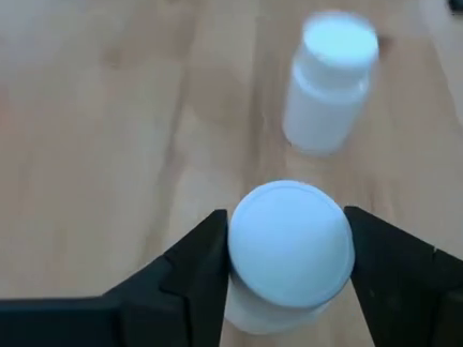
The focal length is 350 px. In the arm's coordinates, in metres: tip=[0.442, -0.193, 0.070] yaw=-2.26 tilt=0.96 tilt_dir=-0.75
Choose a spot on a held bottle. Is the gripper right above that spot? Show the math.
Held bottle: at (288, 243)
Spot straight below the gripper: (283, 218)
Gap right in the picture ≈ 0.000 m
Gap up in the picture ≈ -0.011 m
Picture right, in the arm's axes = (cos(yaw), sin(yaw)) = (cos(-2.26), sin(-2.26)) = (-0.636, -0.772)
Picture up, in the arm's axes = (-sin(yaw), cos(yaw)) = (0.772, -0.636)
Move = gap right × picture right + gap up × picture up = 0.000 × (-0.636, -0.772) + (-0.011) × (0.772, -0.636) = (-0.008, 0.007) m
Target = tip + move = (0.442, -0.193) + (-0.008, 0.007) = (0.434, -0.186) m
Distance to move = √((-0.008)² + 0.007²) = 0.011 m
Lined up (within 0.02 m)? 0.011 < 0.02, so yes
